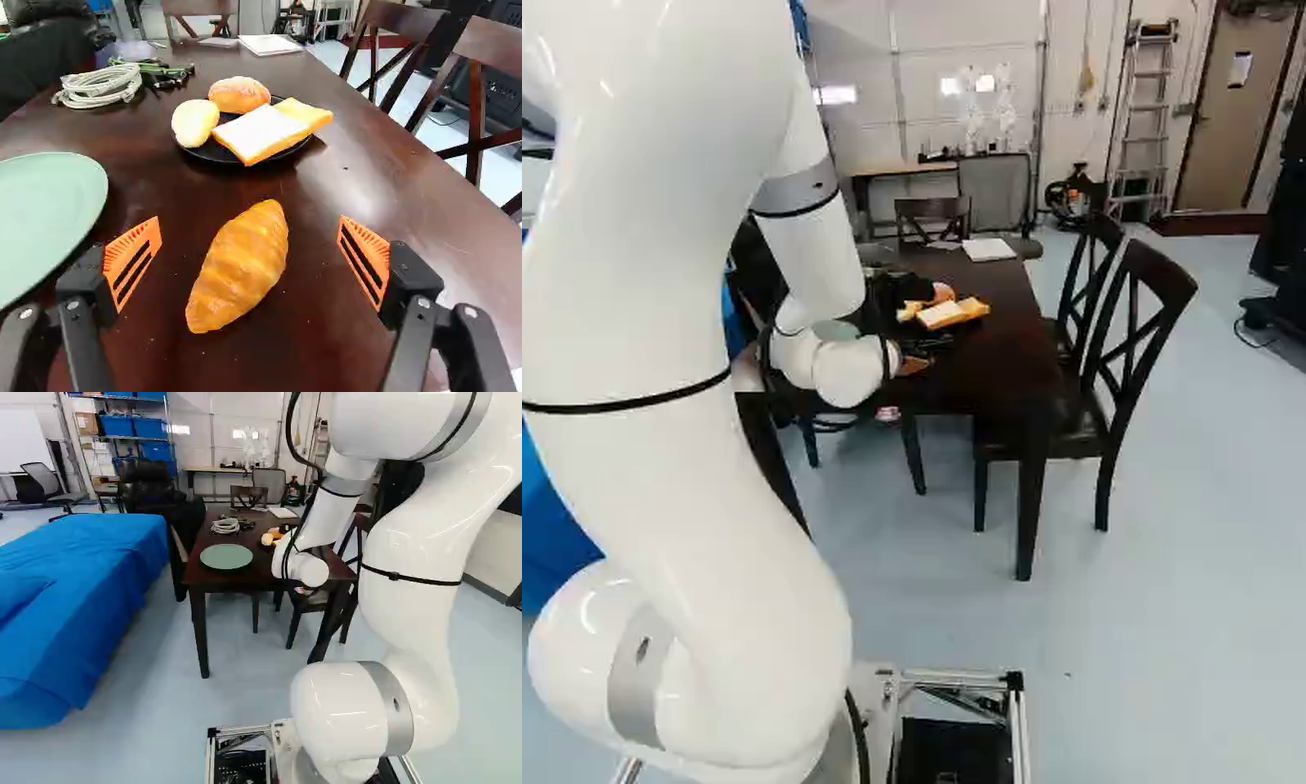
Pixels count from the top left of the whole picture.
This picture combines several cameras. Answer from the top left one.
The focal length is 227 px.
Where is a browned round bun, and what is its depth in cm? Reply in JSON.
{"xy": [239, 95], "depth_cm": 40.2}
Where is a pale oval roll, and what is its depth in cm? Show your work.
Location: (194, 124)
Edges: (171, 123), (217, 123)
Span in the image = 217 - 171 = 46 px
Real span ~ 7.3 cm
Depth = focal length * real span / span in the image = 227 * 7.3 / 46 = 36.0 cm
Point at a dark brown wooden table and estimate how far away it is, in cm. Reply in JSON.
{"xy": [343, 336], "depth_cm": 18.0}
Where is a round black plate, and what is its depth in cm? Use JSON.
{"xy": [204, 154], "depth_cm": 34.9}
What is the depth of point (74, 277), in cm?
10.6
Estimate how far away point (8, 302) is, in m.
0.18
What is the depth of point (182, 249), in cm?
24.0
